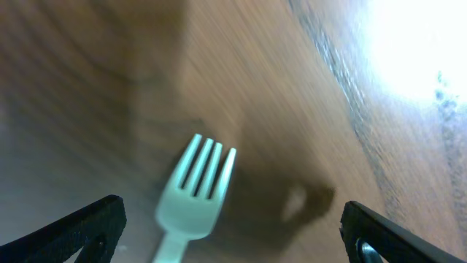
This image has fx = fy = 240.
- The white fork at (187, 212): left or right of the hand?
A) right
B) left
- B
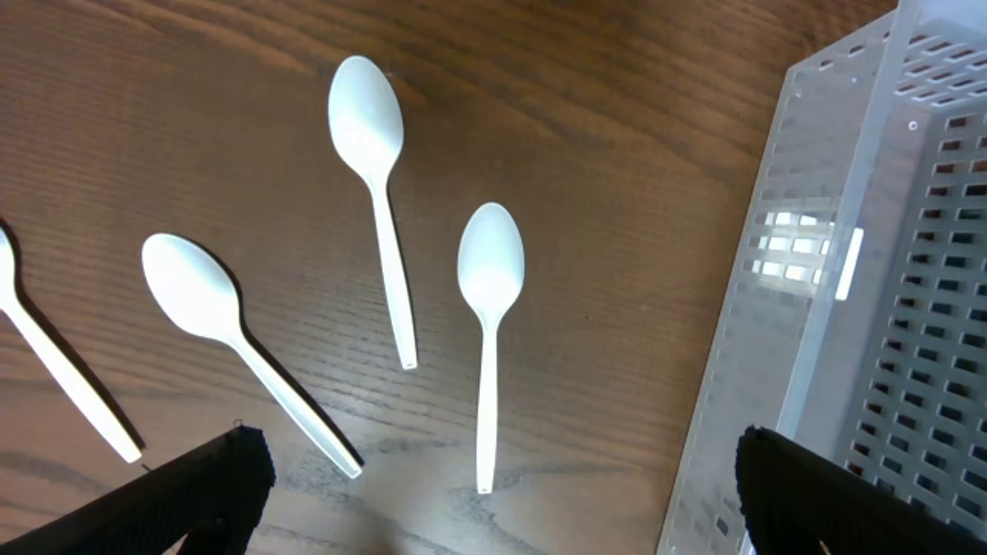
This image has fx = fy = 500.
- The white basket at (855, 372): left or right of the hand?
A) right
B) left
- A
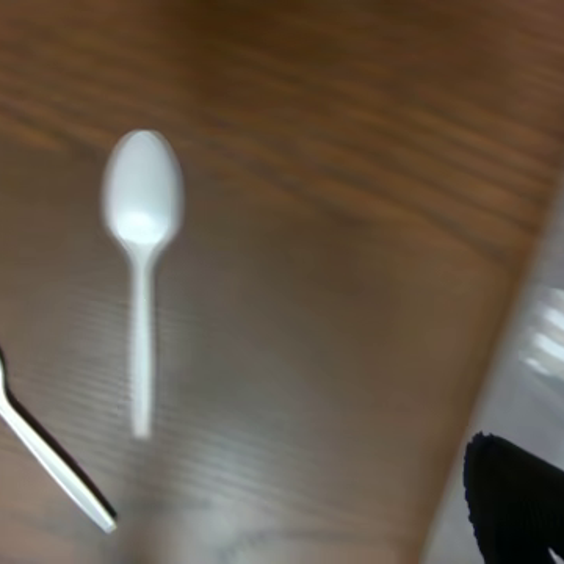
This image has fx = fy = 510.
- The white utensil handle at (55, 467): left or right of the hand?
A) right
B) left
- B
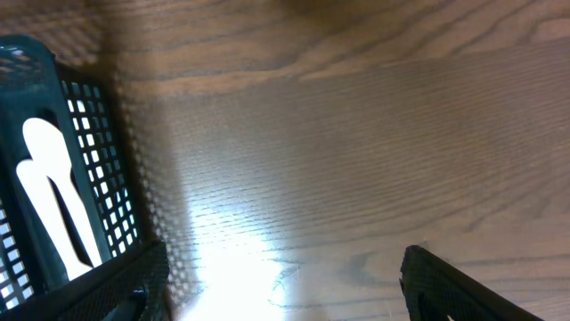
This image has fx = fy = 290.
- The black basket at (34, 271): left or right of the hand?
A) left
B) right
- A
